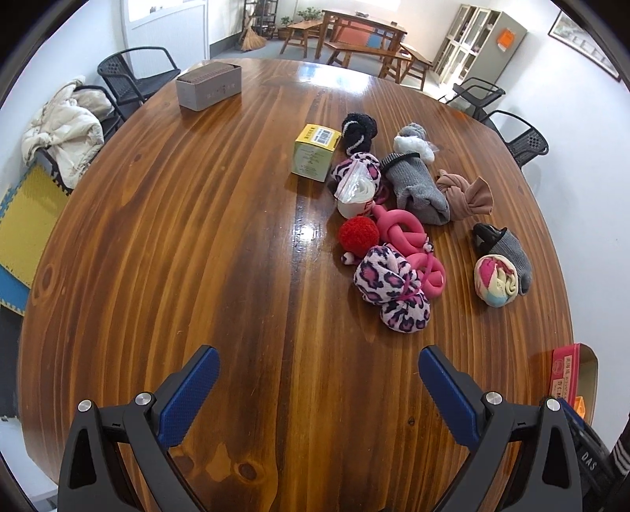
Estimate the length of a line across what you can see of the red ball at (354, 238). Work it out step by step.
Physical size: about 3.9 cm
Edge pixels: (344, 249), (373, 221)
Size in the image = sqrt((373 - 344)^2 + (249 - 221)^2) = 40 px
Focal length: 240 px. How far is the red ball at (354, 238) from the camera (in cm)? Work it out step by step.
Depth = focal length * physical size / size in the image = 240 * 3.9 / 40 = 23.4 cm
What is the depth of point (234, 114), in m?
0.320
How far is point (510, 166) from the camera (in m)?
0.460
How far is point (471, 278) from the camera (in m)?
0.276
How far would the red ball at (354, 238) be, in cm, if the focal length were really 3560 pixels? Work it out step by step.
Depth = focal length * physical size / size in the image = 3560 * 3.9 / 40 = 347.1 cm
